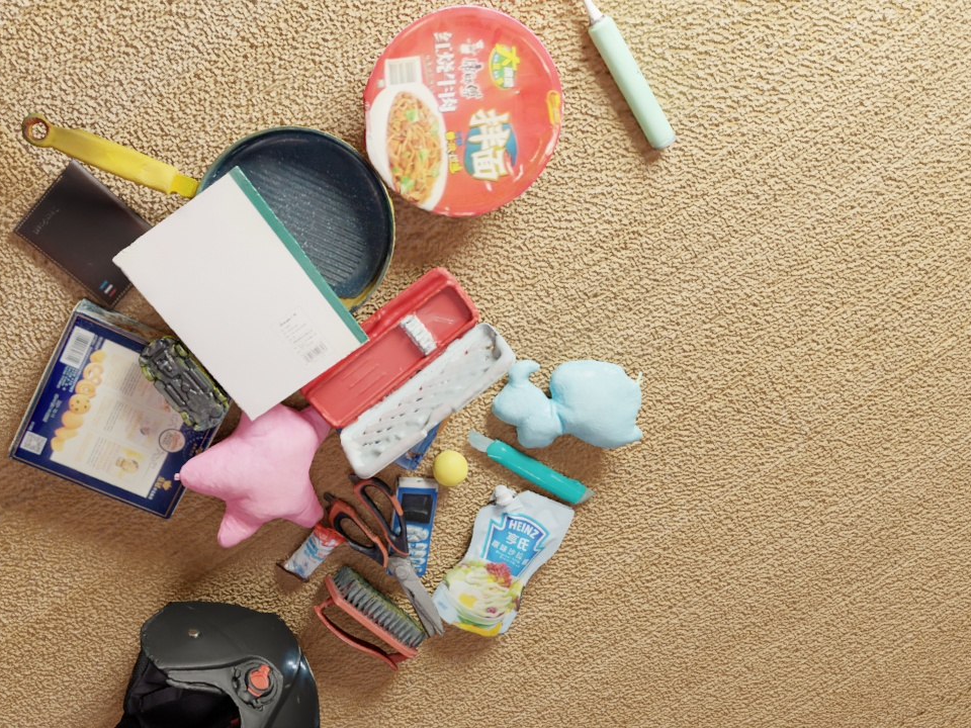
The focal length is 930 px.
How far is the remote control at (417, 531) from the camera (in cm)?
108.1
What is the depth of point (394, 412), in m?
0.99
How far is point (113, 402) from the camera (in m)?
0.95
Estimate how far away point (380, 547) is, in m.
1.07
